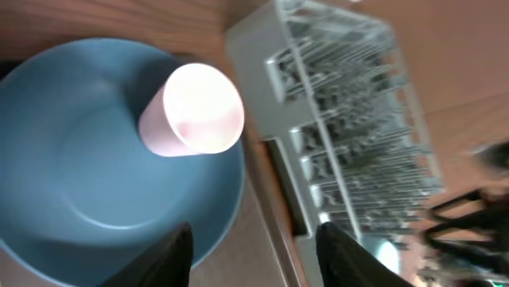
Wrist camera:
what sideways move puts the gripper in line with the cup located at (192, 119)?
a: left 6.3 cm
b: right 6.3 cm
a
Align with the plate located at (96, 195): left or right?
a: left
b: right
a
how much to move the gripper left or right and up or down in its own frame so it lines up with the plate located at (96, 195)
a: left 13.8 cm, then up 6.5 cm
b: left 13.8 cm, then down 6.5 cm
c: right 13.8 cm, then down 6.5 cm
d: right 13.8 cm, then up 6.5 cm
b
